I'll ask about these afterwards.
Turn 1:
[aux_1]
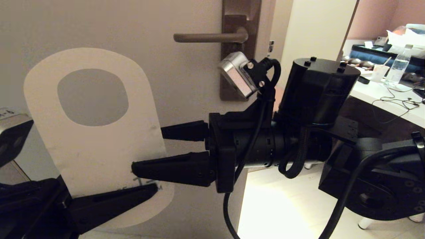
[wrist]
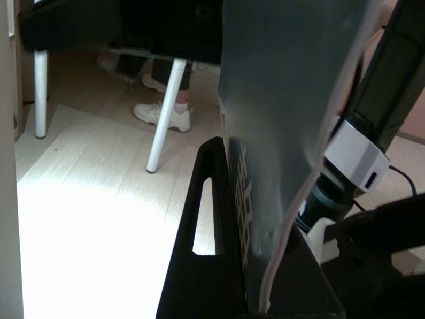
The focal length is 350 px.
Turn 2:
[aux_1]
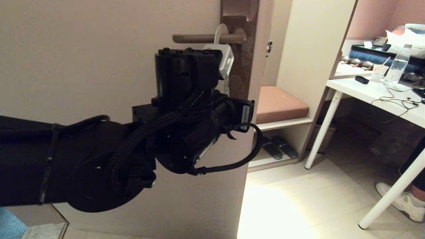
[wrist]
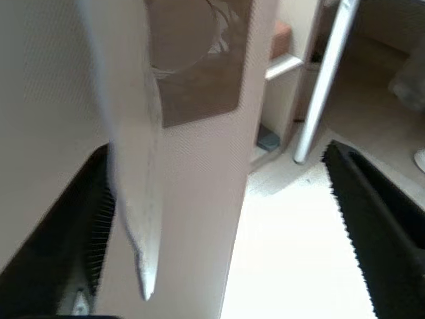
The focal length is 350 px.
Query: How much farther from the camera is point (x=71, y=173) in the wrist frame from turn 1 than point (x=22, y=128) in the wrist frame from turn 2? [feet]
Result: 3.6
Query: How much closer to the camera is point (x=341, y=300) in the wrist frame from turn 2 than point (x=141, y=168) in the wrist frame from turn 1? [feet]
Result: 1.3
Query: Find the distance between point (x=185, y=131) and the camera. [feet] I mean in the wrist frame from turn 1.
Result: 5.6
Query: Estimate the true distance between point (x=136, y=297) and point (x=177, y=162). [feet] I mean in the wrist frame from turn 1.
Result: 2.1
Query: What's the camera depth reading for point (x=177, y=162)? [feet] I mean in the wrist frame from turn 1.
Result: 5.0
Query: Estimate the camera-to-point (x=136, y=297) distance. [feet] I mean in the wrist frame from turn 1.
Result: 3.3
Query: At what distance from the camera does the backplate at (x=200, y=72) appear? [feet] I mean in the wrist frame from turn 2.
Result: 0.6
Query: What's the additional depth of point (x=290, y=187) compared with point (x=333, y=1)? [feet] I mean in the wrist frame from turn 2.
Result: 1.0
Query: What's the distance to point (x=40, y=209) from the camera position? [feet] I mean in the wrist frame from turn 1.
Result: 3.7
